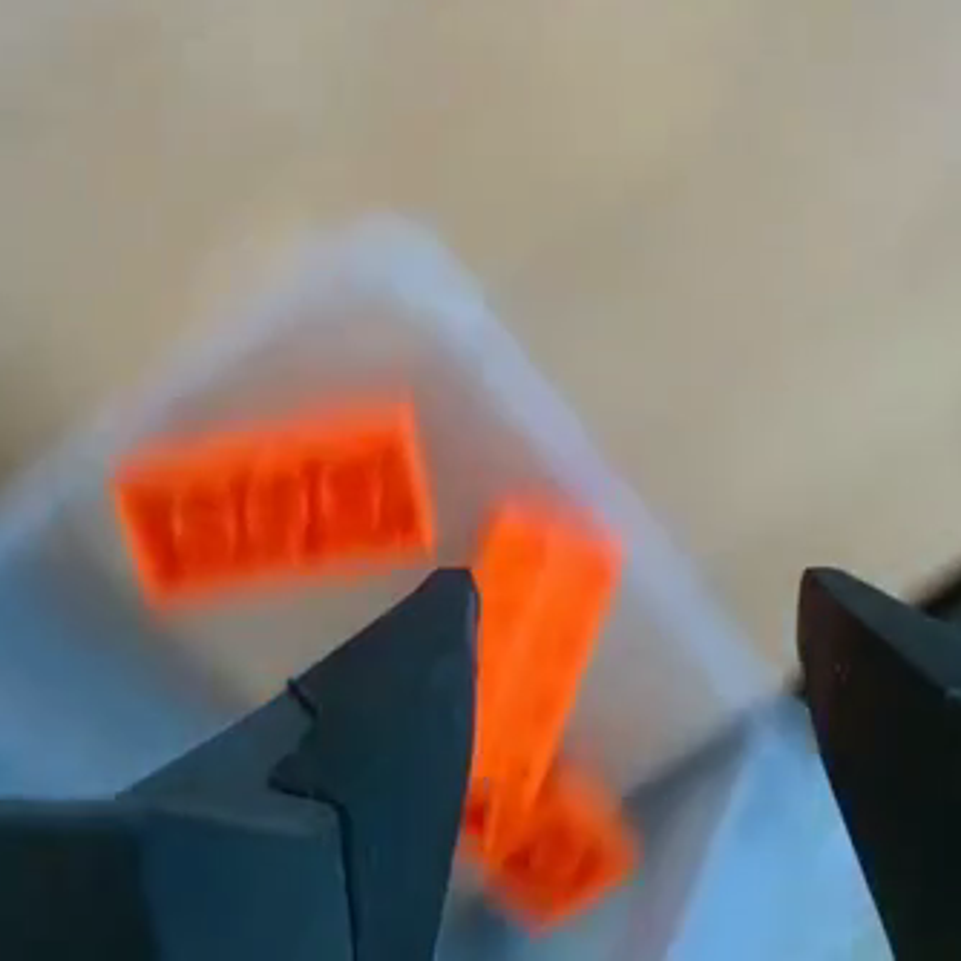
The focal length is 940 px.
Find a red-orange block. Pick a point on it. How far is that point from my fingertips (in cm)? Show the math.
Where the fingertips would meet: pixel (623, 616), depth ~ 11.0 cm
Red-orange block: pixel (271, 502), depth ~ 19.5 cm
Forward = object depth - fingertip depth = 19.5 - 11.0 = 8.5 cm
Right of the fingertips ~ -6.6 cm
Down from the fingertips ~ -0.9 cm
Straight-line distance = sqrt(forward**2 + right**2 + down**2) = sqrt(8.5**2 + (-6.6)**2 + (-0.9)**2) = 10.8 cm
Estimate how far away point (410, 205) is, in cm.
20.9
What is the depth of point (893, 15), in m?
0.205
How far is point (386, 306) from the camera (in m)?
0.217
